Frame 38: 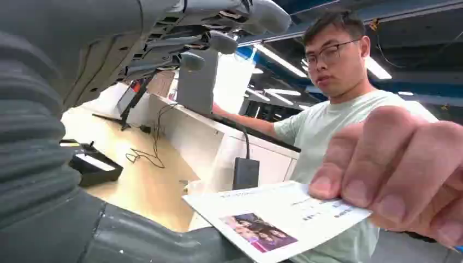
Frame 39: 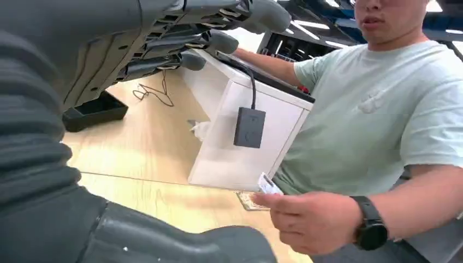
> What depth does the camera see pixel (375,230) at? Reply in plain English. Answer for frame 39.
Along the camera's viewing axis, pixel (375,230) is 30.5 cm out.
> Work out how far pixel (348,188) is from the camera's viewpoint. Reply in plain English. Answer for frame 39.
The estimated depth of pixel (348,188) from the camera is 63.3 cm.
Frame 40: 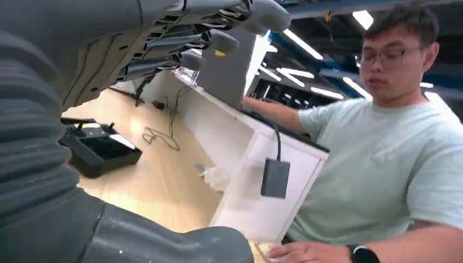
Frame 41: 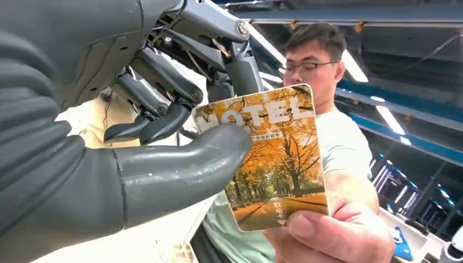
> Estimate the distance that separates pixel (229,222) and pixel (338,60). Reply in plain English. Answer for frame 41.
The estimated distance from pixel (338,60) to pixel (229,222) is 55.2 cm.
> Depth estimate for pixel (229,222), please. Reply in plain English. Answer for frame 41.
Along the camera's viewing axis, pixel (229,222) is 71.6 cm out.
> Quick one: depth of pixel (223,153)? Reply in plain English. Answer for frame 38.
In camera coordinates, pixel (223,153) has a depth of 47.0 cm.
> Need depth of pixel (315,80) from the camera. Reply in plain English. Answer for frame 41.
In camera coordinates, pixel (315,80) has a depth of 64.4 cm.
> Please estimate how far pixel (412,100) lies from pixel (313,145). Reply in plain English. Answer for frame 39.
The direct distance between pixel (412,100) and pixel (313,145) works out to 25.1 cm.
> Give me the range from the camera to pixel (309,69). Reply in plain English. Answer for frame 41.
Pixel (309,69) sits 63.6 cm from the camera.
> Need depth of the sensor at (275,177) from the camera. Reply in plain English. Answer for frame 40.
The sensor at (275,177) appears at a camera distance of 42.4 cm.
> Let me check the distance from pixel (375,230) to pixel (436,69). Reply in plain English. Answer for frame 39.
Pixel (375,230) and pixel (436,69) are 39.8 cm apart.
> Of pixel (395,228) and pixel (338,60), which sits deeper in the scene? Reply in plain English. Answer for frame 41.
Ranking pixel (395,228) and pixel (338,60) by depth, the farther comes out as pixel (395,228).
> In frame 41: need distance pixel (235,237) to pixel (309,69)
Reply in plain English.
Pixel (309,69) lies at a distance from pixel (235,237) of about 52.2 cm.
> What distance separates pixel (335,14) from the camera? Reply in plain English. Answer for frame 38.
The camera is separated from pixel (335,14) by 62.5 cm.
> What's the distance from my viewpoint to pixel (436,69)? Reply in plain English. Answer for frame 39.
From the lens, pixel (436,69) is about 49.0 cm away.
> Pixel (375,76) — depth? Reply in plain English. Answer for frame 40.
Seen from the camera, pixel (375,76) lies at a depth of 60.8 cm.
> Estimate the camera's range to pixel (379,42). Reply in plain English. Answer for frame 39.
The z-distance from the camera to pixel (379,42) is 58.0 cm.
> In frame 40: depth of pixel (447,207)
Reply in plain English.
The range from the camera to pixel (447,207) is 44.9 cm.
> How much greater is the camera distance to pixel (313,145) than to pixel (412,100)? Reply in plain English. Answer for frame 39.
The difference in camera distance, pixel (313,145) minus pixel (412,100), is 16.9 cm.
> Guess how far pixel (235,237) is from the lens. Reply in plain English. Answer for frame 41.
Measured from the camera, pixel (235,237) is 69.7 cm away.
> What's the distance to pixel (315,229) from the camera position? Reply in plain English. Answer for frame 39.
Pixel (315,229) lies at roughly 29.4 cm from the camera.
